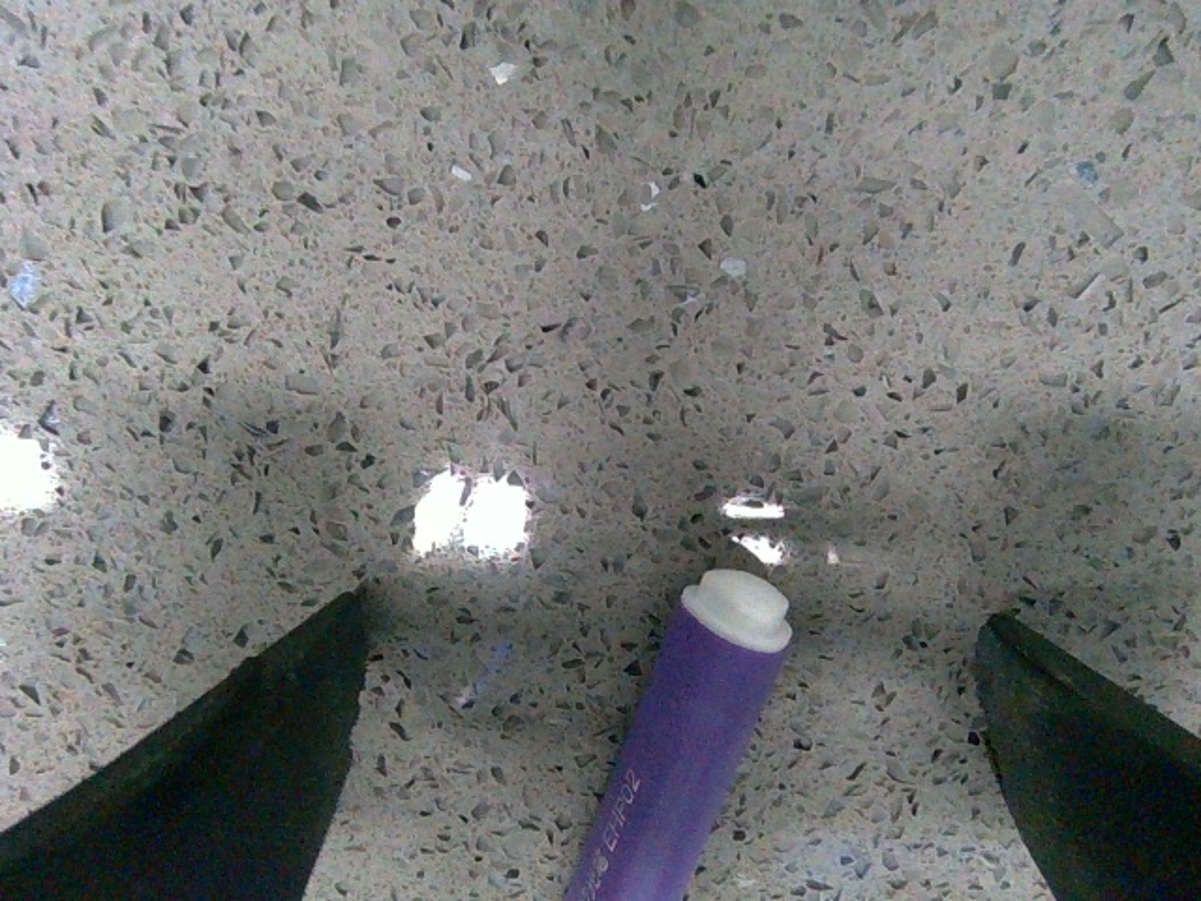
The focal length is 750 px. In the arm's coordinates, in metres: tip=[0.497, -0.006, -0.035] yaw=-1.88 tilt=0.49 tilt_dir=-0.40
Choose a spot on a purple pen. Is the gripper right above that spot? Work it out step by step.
Purple pen: pixel (727, 637)
Where the gripper would land: (665, 618)
Error right in the image ~ 0.006 m
Error up in the image ~ 0.000 m
Image right, in the arm's axes = (cos(yaw), sin(yaw)) = (cos(-1.88), sin(-1.88)) = (-0.304, -0.953)
Image up, in the arm's axes = (-sin(yaw), cos(yaw)) = (0.953, -0.304)
Move = error right * image right + error up * image up = 0.006 * (-0.304, -0.953) + 0.000 * (0.953, -0.304) = (-0.002, -0.006) m
New position = tip + move = (0.497, -0.006) + (-0.002, -0.006) = (0.495, -0.012) m
Length of the move = sqrt((-0.002)**2 + (-0.006)**2) = 0.006 m
Lined up (within 0.02 m)? 0.006 < 0.02, so yes
